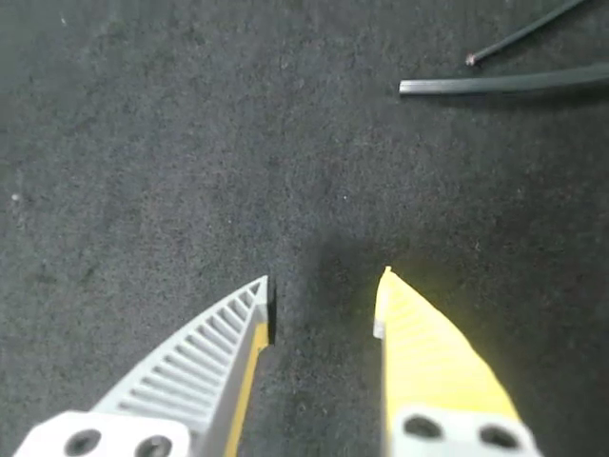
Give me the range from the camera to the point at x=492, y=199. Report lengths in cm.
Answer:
Approximately 14.3 centimetres.
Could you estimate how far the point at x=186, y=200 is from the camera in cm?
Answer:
14.8 centimetres from the camera.
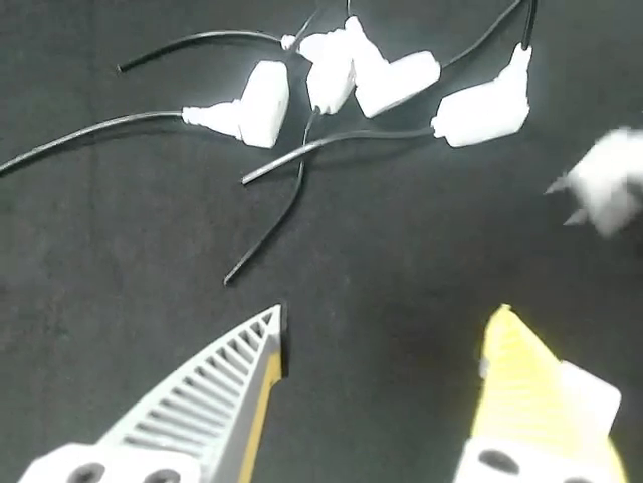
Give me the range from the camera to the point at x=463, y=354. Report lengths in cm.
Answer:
Approximately 23.9 centimetres.
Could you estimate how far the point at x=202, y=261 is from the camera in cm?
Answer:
26.2 centimetres from the camera.
